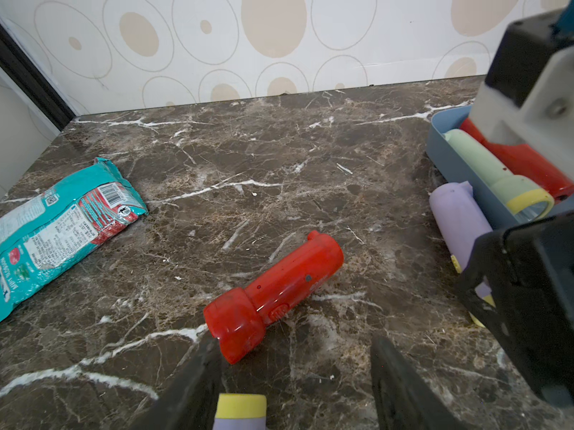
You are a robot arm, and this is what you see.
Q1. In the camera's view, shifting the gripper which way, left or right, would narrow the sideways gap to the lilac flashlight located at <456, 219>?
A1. right

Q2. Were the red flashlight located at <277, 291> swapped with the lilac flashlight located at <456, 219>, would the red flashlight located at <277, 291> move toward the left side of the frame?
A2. no

